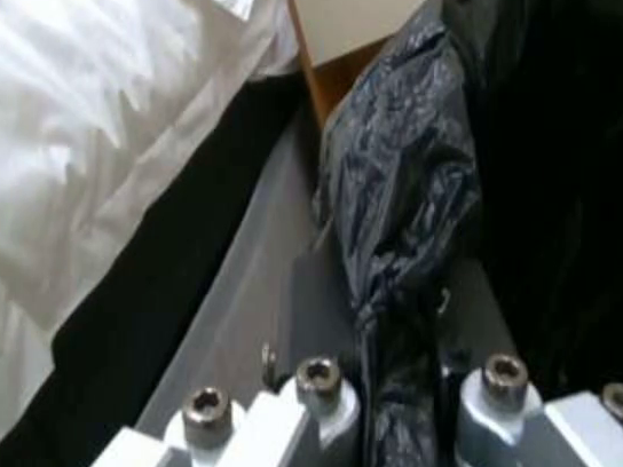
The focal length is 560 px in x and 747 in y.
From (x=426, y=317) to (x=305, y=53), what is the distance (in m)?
0.92

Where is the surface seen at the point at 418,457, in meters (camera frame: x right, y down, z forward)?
(0.018, 0.029, 0.095)

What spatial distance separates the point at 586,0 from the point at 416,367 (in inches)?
3.80

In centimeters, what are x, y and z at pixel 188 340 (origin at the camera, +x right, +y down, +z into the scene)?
(-13.7, 8.9, 62.0)

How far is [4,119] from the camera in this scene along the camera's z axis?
39.1 centimetres

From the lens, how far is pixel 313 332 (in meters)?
0.11

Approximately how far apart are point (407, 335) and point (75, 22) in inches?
18.82

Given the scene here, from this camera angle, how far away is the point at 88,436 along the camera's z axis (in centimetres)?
47.6

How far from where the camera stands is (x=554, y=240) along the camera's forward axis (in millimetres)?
192

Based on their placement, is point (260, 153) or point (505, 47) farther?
point (260, 153)

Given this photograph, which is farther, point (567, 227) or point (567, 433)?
point (567, 227)

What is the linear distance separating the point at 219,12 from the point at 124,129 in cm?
24.3

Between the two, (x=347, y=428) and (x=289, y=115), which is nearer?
(x=347, y=428)

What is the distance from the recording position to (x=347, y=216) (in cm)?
11.9

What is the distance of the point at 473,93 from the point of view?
5.20 inches

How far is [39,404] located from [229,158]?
446 mm

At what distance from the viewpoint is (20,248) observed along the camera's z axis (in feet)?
1.21

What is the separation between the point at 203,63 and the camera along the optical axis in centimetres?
68.4

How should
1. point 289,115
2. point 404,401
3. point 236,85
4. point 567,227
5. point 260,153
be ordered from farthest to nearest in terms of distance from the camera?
point 289,115 > point 260,153 > point 236,85 > point 567,227 > point 404,401

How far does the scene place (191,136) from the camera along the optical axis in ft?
2.12

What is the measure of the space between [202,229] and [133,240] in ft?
0.47

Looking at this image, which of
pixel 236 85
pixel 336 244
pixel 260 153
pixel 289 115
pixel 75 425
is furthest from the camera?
pixel 289 115

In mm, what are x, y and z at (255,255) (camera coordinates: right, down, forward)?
(-76, 23, 769)
